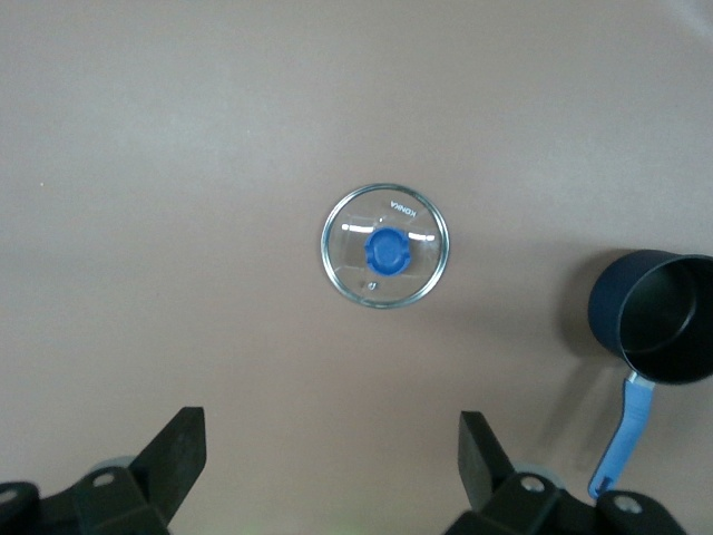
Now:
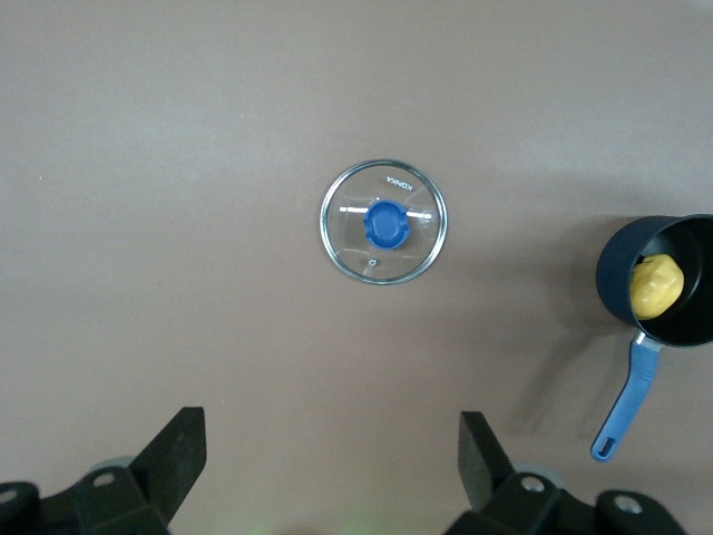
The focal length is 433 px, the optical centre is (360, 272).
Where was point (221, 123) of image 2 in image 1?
[225, 137]
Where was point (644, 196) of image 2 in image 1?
[648, 232]
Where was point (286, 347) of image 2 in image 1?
[281, 364]
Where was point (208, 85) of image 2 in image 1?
[215, 99]
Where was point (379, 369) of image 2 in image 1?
[373, 390]
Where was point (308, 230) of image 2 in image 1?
[308, 249]
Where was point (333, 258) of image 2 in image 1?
[333, 279]
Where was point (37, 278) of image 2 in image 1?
[33, 283]
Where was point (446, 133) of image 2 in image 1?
[452, 159]
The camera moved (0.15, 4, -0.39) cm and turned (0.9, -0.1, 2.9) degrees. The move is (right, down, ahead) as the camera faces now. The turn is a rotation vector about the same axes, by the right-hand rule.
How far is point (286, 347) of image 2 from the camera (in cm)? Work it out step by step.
Same point in image 1: (281, 364)
Lens distortion: small
With the camera's turn undone = (281, 364) rotated by (-0.9, 0.1, -2.9) degrees = (286, 375)
Parallax in y = 375 − 347 = 28 px
Pixels from centre = 375 − 272 = 103 px
Depth = (focal length × move down − pixels from centre × move ahead) / parallax = (433 × 4 − 103 × (-0.39)) / 28 = (1732 − (-40.17)) / 28 = 1772.17 / 28 = 63.3 cm
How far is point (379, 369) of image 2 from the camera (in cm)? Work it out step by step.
Same point in image 1: (373, 390)
Lens distortion: small
With the camera's turn undone = (373, 390) rotated by (-0.9, 0.1, -2.9) degrees = (380, 397)
Parallax in y = 397 − 369 = 28 px
Pixels from centre = 397 − 272 = 125 px
Depth = (focal length × move down − pixels from centre × move ahead) / parallax = (433 × 4 − 125 × (-0.39)) / 28 = (1732 − (-48.75)) / 28 = 1780.75 / 28 = 63.6 cm
